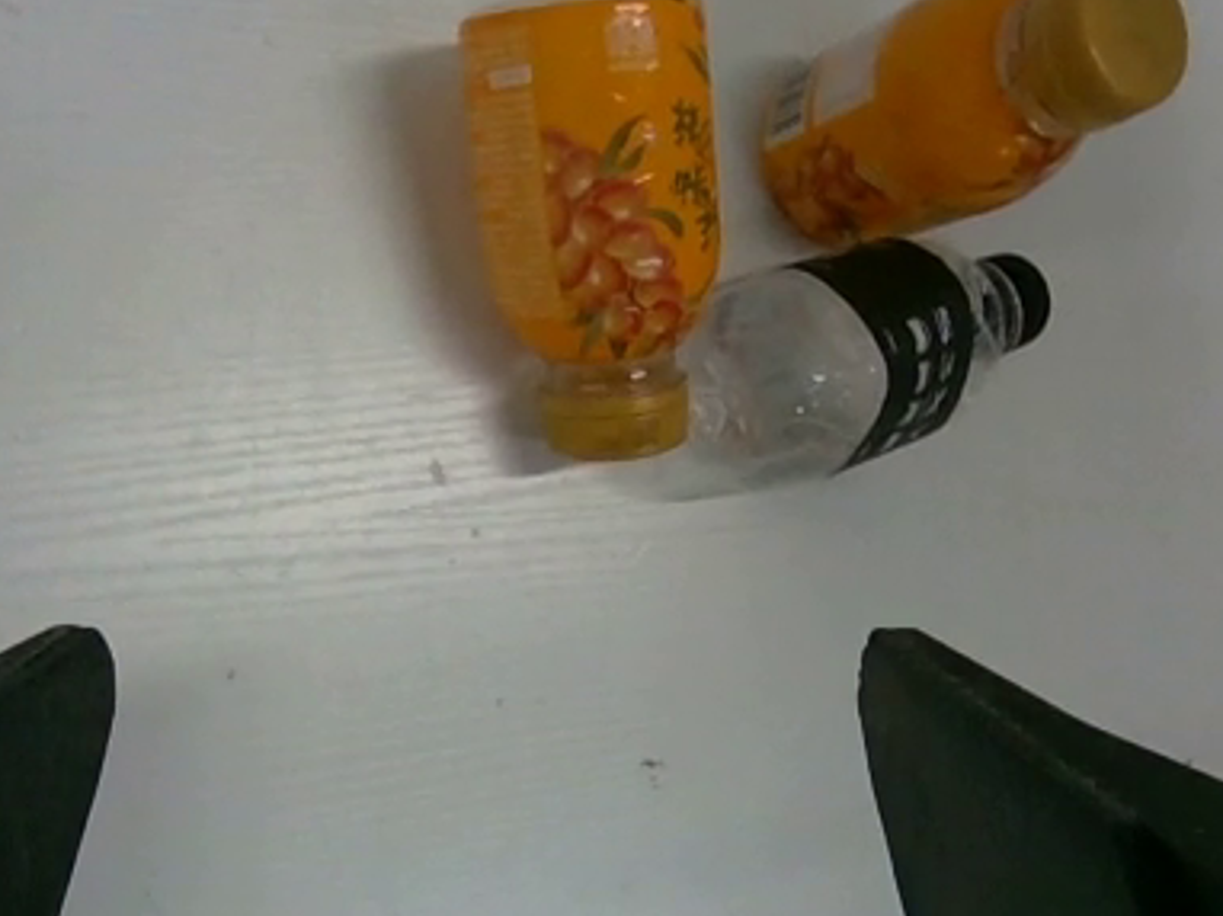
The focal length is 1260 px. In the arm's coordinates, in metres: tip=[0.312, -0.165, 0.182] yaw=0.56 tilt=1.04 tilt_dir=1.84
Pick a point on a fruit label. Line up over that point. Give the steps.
Fruit label: pixel (593, 212)
Going straight down, the gripper lands at: (192, 641)
Gap right in the picture ≈ 0.084 m
Gap up in the picture ≈ 0.103 m
Picture right, in the arm's axes = (cos(yaw), sin(yaw)) = (cos(0.56), sin(0.56)) = (0.847, 0.531)
Picture up, in the arm's axes = (-sin(yaw), cos(yaw)) = (-0.531, 0.847)
Move = gap right × picture right + gap up × picture up = 0.084 × (0.847, 0.531) + 0.103 × (-0.531, 0.847) = (0.016, 0.132) m
New position = tip + move = (0.312, -0.165) + (0.016, 0.132) = (0.328, -0.033) m
Distance to move = √(0.016² + 0.132²) = 0.133 m
Lined up before moving (within 0.02 m)? 0.133 ≥ 0.02, so no
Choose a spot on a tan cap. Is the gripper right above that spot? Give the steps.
Tan cap: pixel (1106, 40)
Going straight down, the gripper lands at: (192, 641)
Gap right in the picture ≈ 0.195 m
Gap up in the picture ≈ 0.144 m
Picture right, in the arm's axes = (cos(yaw), sin(yaw)) = (cos(0.56), sin(0.56)) = (0.847, 0.531)
Picture up, in the arm's axes = (-sin(yaw), cos(yaw)) = (-0.531, 0.847)
Move = gap right × picture right + gap up × picture up = 0.195 × (0.847, 0.531) + 0.144 × (-0.531, 0.847) = (0.089, 0.226) m
New position = tip + move = (0.312, -0.165) + (0.089, 0.226) = (0.401, 0.061) m
Distance to move = √(0.089² + 0.226²) = 0.243 m
Lined up (within 0.02 m)? 0.243 ≥ 0.02, so no
